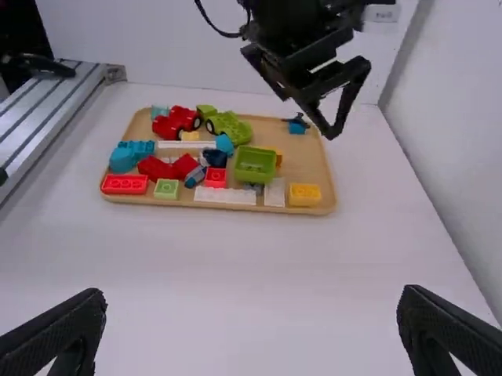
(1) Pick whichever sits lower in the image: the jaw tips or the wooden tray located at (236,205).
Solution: the jaw tips
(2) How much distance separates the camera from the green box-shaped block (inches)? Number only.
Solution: 20.6
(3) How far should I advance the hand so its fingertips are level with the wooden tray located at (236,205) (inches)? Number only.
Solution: 13.6
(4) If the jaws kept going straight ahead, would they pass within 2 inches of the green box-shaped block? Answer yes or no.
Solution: no
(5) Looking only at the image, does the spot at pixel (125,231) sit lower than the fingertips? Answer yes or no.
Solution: no
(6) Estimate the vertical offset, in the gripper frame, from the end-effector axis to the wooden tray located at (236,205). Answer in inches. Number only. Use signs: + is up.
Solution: -6.0
